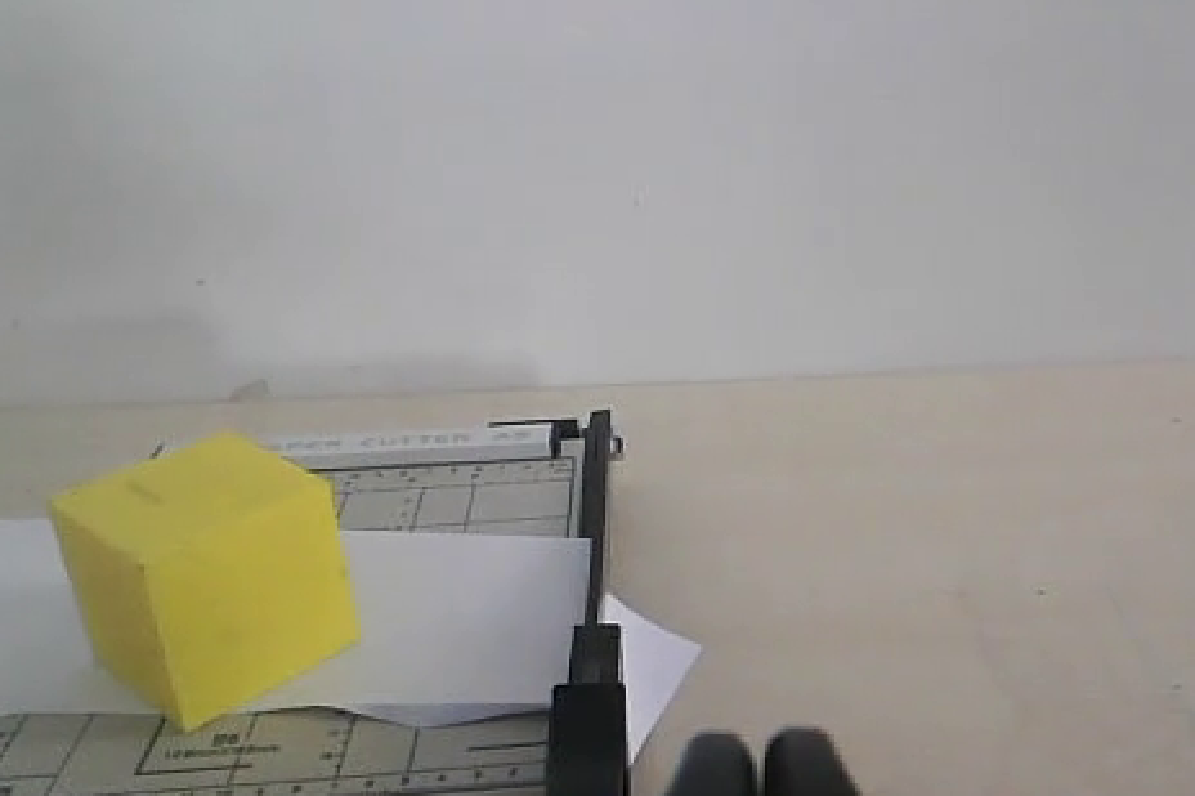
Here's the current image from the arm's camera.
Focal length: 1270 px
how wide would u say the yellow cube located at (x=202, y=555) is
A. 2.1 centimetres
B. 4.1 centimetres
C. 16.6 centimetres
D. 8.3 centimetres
D
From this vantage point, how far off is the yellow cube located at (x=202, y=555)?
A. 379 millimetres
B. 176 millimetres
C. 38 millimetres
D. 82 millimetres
A
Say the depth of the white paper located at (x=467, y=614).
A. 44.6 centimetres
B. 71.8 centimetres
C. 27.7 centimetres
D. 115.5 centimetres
A
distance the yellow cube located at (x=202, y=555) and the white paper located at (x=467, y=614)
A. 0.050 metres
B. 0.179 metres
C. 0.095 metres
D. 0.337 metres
C
